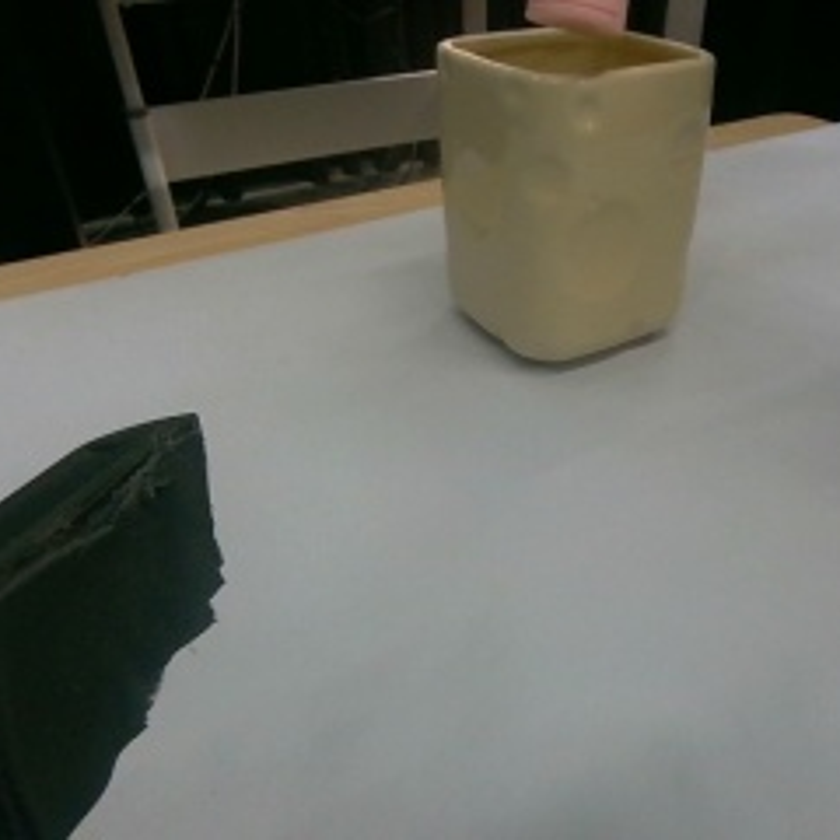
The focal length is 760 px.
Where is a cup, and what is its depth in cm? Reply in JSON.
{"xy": [572, 110], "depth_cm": 24.3}
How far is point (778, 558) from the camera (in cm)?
22.5
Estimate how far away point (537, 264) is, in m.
0.277
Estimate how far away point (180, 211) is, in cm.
181.6
